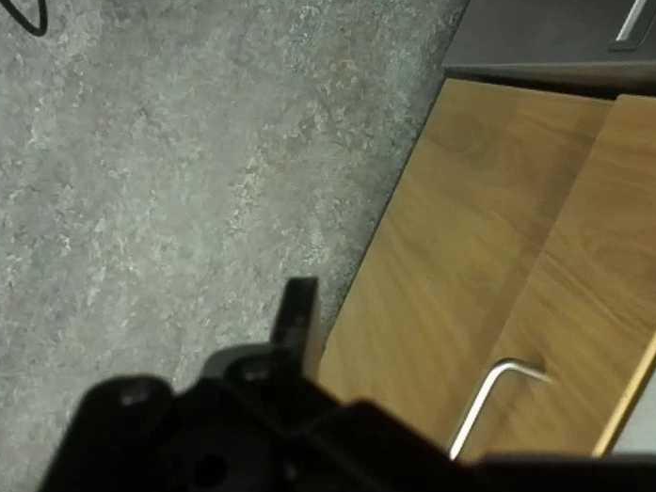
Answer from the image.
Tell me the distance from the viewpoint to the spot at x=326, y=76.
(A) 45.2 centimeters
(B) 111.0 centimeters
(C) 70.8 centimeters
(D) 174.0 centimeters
(B)
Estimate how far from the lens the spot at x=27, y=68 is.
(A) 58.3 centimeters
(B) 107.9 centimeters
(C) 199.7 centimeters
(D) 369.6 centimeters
(B)
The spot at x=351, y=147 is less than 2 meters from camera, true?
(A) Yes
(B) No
(A)
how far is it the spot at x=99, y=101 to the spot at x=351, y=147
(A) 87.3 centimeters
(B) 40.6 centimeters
(B)
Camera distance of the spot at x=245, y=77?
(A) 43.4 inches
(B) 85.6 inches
(A)
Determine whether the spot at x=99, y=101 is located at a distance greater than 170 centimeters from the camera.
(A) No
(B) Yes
(A)
